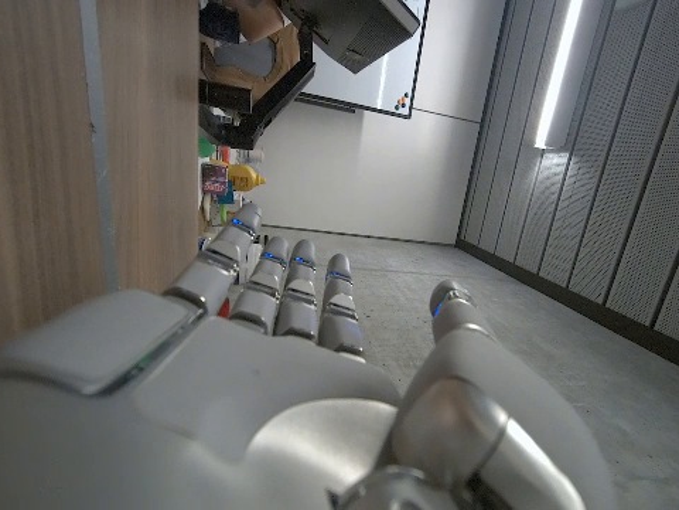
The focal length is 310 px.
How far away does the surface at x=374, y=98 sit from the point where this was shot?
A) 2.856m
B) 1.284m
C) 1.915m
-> C)
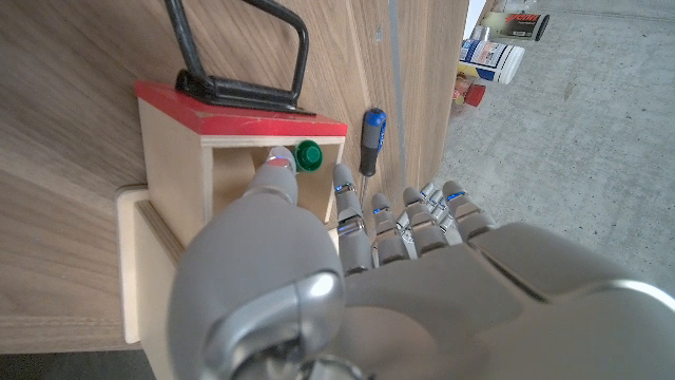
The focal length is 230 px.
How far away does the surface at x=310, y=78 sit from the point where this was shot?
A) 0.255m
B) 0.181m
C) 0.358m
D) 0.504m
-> A)
